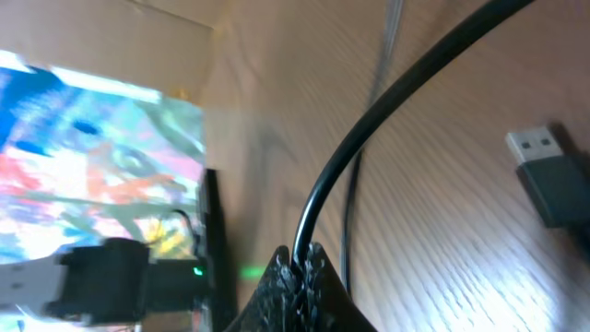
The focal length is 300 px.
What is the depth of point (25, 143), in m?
0.78
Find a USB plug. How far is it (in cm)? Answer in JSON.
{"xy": [549, 173], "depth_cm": 9.5}
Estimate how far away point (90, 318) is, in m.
0.29
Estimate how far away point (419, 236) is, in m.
0.14
